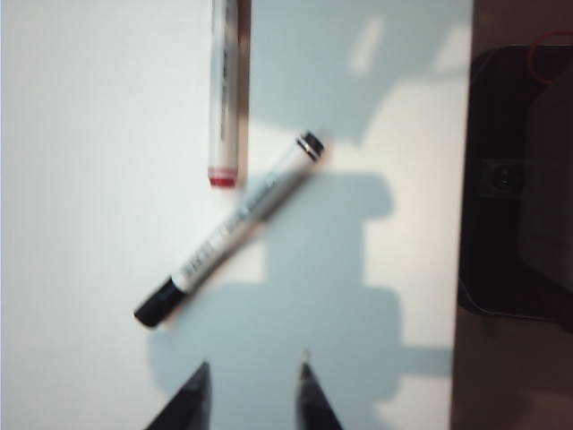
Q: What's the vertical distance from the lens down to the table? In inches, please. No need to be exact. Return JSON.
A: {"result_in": 9}
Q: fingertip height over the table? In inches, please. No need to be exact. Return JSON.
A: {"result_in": 5}
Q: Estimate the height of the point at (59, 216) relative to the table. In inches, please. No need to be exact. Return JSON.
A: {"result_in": 0}
